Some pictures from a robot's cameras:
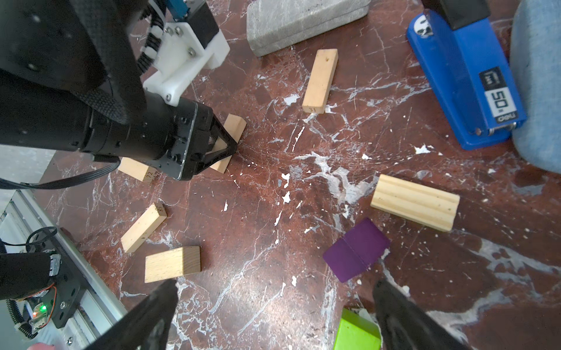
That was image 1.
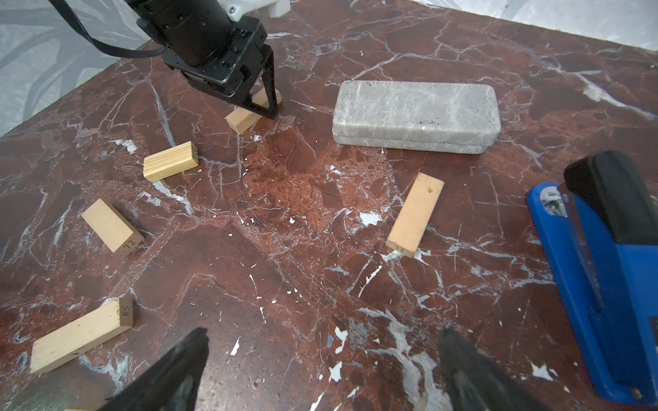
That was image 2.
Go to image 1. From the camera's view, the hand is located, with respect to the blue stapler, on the left.
